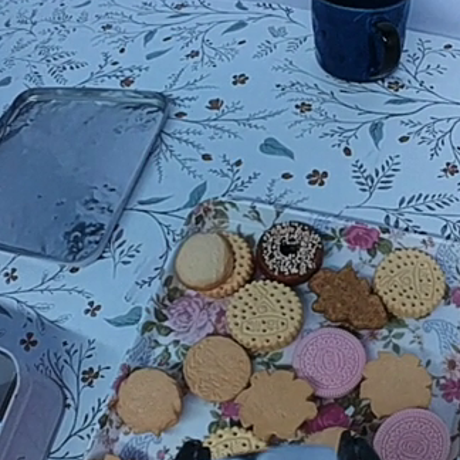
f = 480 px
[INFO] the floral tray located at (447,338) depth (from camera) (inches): 11
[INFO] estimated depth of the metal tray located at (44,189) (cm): 39
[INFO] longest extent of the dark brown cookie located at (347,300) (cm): 5
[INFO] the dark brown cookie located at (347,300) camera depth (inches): 12
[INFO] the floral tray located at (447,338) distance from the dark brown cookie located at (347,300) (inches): 3
